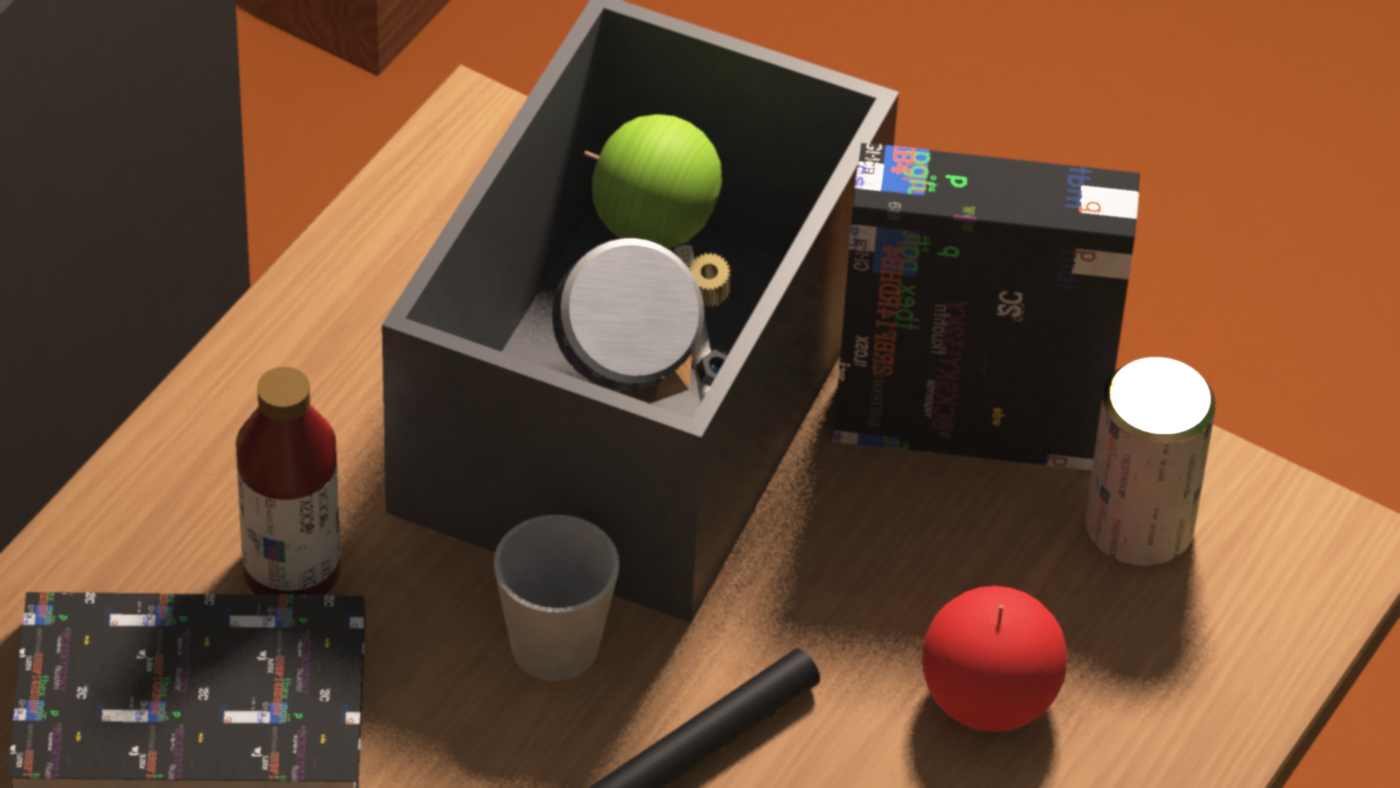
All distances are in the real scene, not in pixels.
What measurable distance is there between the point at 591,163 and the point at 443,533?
0.925 feet

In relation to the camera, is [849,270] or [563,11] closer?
[849,270]

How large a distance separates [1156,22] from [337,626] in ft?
5.925

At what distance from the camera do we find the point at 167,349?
3494 mm

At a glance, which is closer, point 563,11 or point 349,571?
point 349,571

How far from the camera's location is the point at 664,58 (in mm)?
3049

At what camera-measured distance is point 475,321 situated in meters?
3.002

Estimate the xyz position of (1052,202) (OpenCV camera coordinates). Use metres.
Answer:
(0.204, -0.111, 2.889)

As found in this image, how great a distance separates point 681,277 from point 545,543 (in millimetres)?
174

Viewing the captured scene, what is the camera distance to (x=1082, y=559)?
2.988 metres

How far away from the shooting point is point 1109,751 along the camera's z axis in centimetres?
289.5

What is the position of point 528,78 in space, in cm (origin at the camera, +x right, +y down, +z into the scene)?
(-15.3, -28.2, 445.7)

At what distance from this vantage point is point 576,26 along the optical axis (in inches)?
119.21

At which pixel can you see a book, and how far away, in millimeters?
(188, 691), 2868 millimeters

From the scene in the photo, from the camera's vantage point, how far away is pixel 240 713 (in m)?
2.859

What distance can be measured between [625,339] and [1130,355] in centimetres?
143.9

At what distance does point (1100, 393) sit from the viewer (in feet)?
9.773

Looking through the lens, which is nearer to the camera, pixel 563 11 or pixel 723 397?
pixel 723 397
